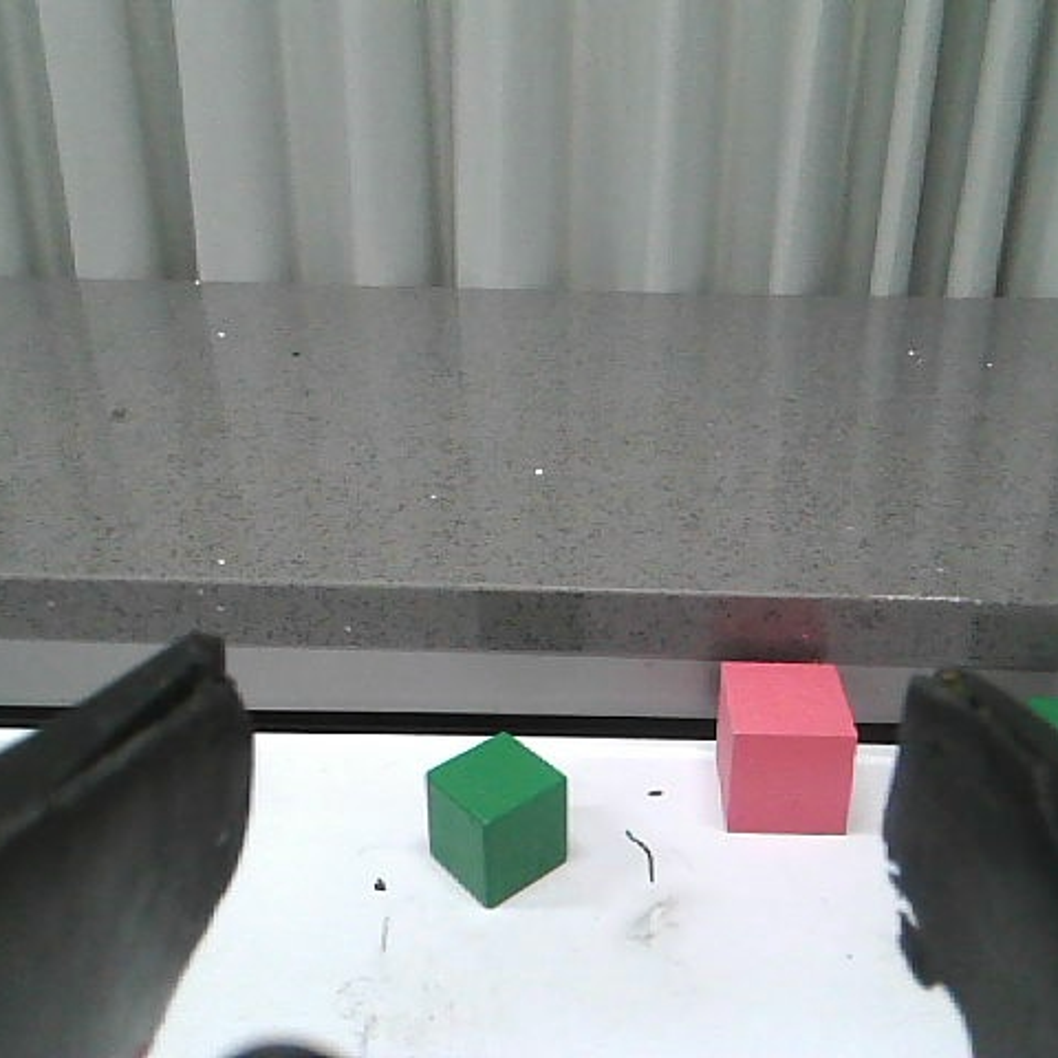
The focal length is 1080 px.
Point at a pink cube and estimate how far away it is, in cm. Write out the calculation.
Position in the image: (783, 715)
Edges: (786, 664), (786, 832)
Apparent size = 832 − 664 = 168 px
True size ≈ 8.2 cm
Distance = focal length × true size ÷ apparent size = 1080 × 8.2 ÷ 168 = 52.7 cm
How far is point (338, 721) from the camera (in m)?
0.62
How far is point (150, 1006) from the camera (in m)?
0.09
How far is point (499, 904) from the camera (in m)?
0.49
